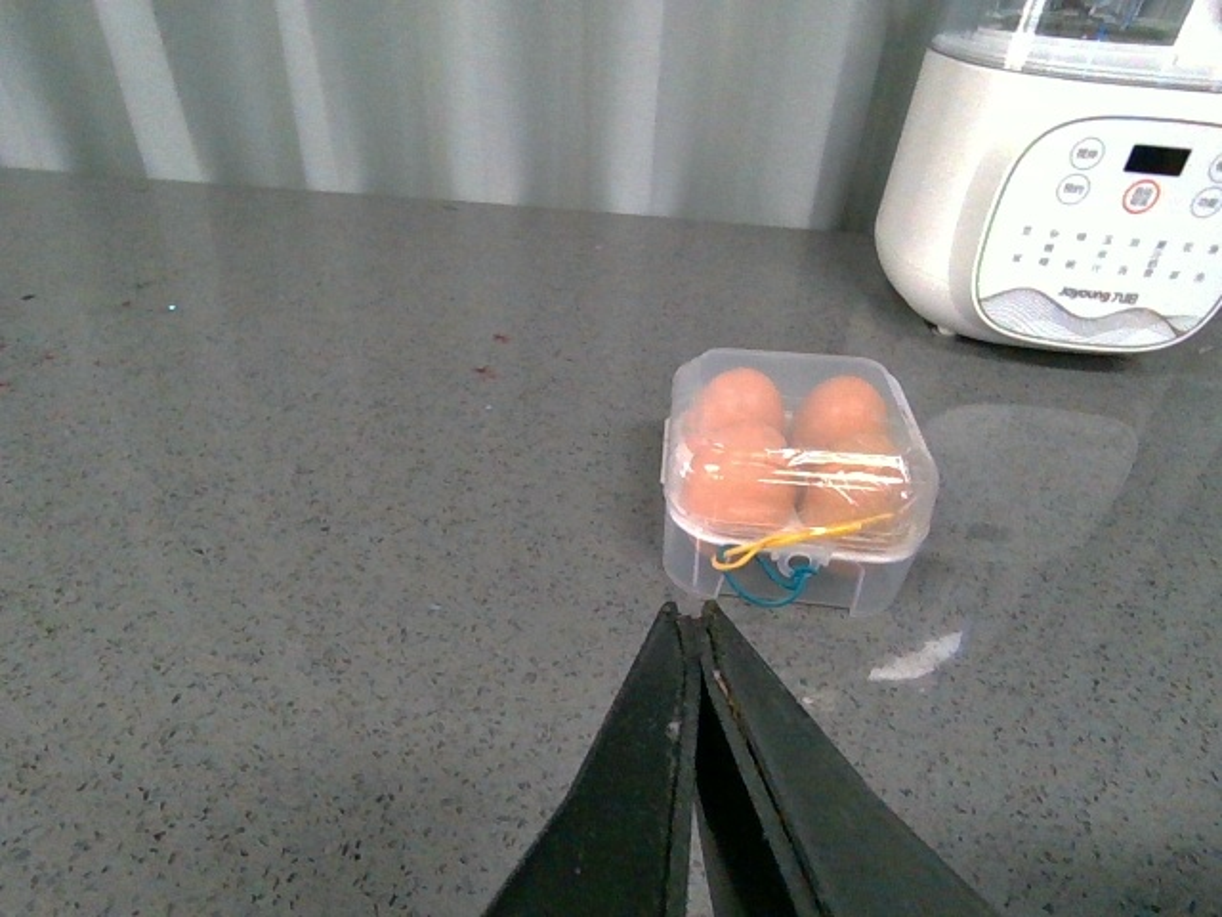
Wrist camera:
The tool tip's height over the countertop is 132 mm.
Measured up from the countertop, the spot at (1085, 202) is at 107 mm.
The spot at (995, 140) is 130 mm above the countertop.
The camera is 207 mm above the countertop.
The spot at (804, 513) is 44 mm above the countertop.
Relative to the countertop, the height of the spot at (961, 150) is 120 mm.
